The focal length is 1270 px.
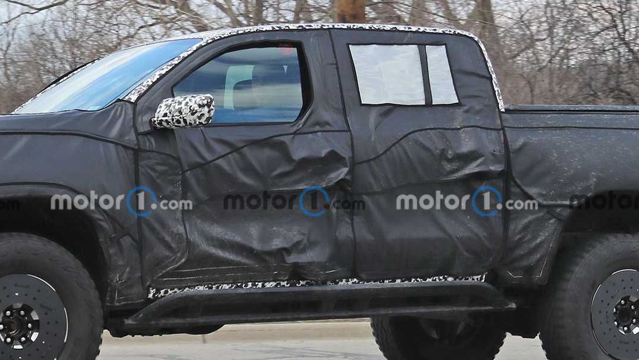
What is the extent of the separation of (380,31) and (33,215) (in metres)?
2.35

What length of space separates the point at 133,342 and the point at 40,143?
597cm

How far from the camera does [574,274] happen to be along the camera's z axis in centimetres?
763

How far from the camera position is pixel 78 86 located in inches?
294

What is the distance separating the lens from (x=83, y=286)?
640 centimetres

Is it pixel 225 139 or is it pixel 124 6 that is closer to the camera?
pixel 225 139

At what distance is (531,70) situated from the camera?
2038cm

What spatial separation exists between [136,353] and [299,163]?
15.6 ft

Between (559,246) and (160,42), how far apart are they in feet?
9.00

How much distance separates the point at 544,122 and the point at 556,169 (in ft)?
0.98

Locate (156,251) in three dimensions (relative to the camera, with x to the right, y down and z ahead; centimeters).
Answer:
(-87, 38, 668)

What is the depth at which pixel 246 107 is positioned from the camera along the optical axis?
279 inches

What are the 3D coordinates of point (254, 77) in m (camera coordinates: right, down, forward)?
(-0.37, -0.58, 7.18)

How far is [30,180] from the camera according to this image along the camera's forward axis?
6.34m

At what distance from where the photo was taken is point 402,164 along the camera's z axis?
23.9 feet

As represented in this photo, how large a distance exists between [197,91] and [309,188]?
2.70 ft

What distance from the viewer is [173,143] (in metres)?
6.75

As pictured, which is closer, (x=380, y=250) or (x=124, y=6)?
(x=380, y=250)

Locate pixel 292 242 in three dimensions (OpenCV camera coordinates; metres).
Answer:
(-0.15, 0.34, 6.96)

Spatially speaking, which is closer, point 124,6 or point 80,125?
point 80,125

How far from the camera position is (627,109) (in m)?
8.00
